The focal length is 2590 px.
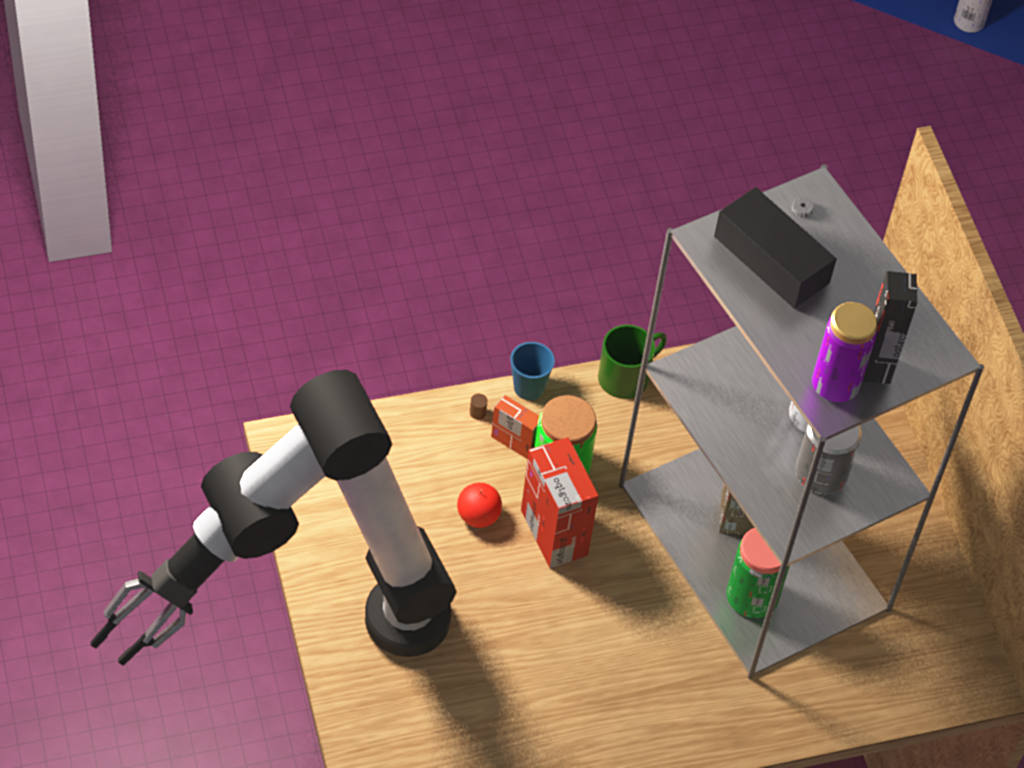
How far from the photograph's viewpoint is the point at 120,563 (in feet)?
15.332

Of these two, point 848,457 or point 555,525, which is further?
point 555,525

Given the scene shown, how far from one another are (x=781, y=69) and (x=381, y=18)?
0.850 meters

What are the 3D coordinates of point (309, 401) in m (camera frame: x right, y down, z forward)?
(-0.253, 0.022, 3.238)

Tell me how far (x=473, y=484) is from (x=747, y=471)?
470 millimetres

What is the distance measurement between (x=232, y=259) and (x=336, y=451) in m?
1.930

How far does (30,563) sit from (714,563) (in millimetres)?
1418

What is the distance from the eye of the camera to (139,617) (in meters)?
4.614

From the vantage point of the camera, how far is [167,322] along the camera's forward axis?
4.981 m

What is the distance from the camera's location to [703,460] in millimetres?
3962

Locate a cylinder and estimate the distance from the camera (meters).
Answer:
(478, 406), 3.958 meters

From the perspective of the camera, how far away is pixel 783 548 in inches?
138.41

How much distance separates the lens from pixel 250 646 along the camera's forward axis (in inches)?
180.94

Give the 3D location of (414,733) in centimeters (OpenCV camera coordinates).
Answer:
(-13.8, 49.6, 367.5)

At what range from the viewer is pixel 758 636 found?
12.446ft

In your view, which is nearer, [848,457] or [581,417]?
[848,457]

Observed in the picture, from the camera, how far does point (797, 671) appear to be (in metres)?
3.774
